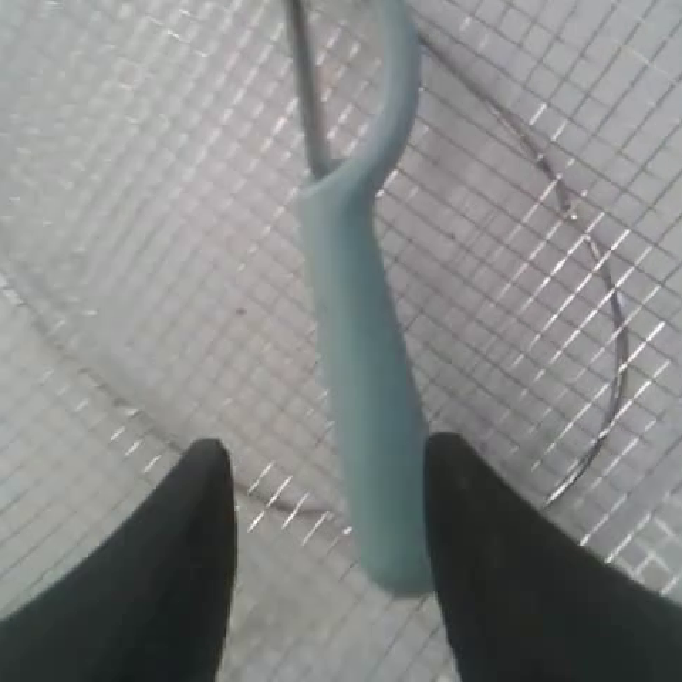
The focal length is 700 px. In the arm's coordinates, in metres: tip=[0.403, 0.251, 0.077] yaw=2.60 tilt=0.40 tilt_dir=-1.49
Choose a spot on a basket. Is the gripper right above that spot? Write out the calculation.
Basket: pixel (76, 215)
Going straight down, the gripper lands at: (350, 469)
Error right in the picture ≈ -0.086 m
Error up in the picture ≈ 0.057 m
Picture right, in the arm's axes = (cos(yaw), sin(yaw)) = (cos(2.60), sin(2.60)) = (-0.857, 0.516)
Picture up, in the arm's axes = (-sin(yaw), cos(yaw)) = (-0.516, -0.857)
Move = error right × picture right + error up × picture up = -0.086 × (-0.857, 0.516) + 0.057 × (-0.516, -0.857) = (0.044, -0.093) m
New position = tip + move = (0.403, 0.251) + (0.044, -0.093) = (0.447, 0.158) m
Distance to move = √(0.044² + (-0.093)²) = 0.103 m
Lined up (within 0.02 m)? 0.103 ≥ 0.02, so no
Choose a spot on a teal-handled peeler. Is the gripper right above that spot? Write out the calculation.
Teal-handled peeler: pixel (360, 341)
Going straight down, the gripper lands at: (350, 469)
Error right in the picture ≈ 0.001 m
Error up in the picture ≈ 0.026 m
Picture right, in the arm's axes = (cos(yaw), sin(yaw)) = (cos(2.60), sin(2.60)) = (-0.857, 0.516)
Picture up, in the arm's axes = (-sin(yaw), cos(yaw)) = (-0.516, -0.857)
Move = error right × picture right + error up × picture up = 0.001 × (-0.857, 0.516) + 0.026 × (-0.516, -0.857) = (-0.014, -0.022) m
New position = tip + move = (0.403, 0.251) + (-0.014, -0.022) = (0.389, 0.229) m
Distance to move = √((-0.014)² + (-0.022)²) = 0.026 m
Lined up (within 0.02 m)? 0.026 ≥ 0.02, so no
